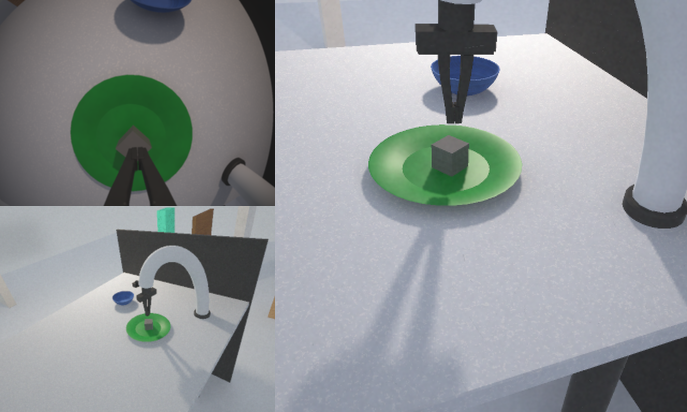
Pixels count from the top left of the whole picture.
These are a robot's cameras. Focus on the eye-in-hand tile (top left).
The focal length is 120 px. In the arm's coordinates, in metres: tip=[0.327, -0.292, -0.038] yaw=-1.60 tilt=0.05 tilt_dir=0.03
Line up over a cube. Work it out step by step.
Cube: at (133, 141)
Where the gripper would land: (137, 143)
Offset right in the image ≈ -0.007 m
Offset up in the image ≈ 0.003 m
Image right, in the arm's axes = (cos(yaw), sin(yaw)) = (cos(-1.60), sin(-1.60)) = (-0.029, -1.000)
Image up, in the arm's axes = (-sin(yaw), cos(yaw)) = (1.000, -0.029)
Move = offset right * image right + offset up * image up = -0.007 * (-0.029, -1.000) + 0.003 * (1.000, -0.029) = (0.003, 0.007) m
New position = tip + move = (0.327, -0.292) + (0.003, 0.007) = (0.330, -0.285) m
Distance to move = sqrt(0.003^2 + 0.007^2) = 0.008 m
Lined up before the move (within 0.02 m)? 0.008 < 0.02, so yes
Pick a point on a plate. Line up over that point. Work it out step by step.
Plate: at (123, 112)
Where the gripper would land: (137, 143)
Offset right in the image ≈ -0.023 m
Offset up in the image ≈ 0.044 m
Image right, in the arm's axes = (cos(yaw), sin(yaw)) = (cos(-1.60), sin(-1.60)) = (-0.029, -1.000)
Image up, in the arm's axes = (-sin(yaw), cos(yaw)) = (1.000, -0.029)
Move = offset right * image right + offset up * image up = -0.023 * (-0.029, -1.000) + 0.044 * (1.000, -0.029) = (0.045, 0.022) m
New position = tip + move = (0.327, -0.292) + (0.045, 0.022) = (0.372, -0.270) m
Distance to move = sqrt(0.045^2 + 0.022^2) = 0.050 m
Lined up before the move (within 0.02 m)? 0.050 >= 0.02, so no
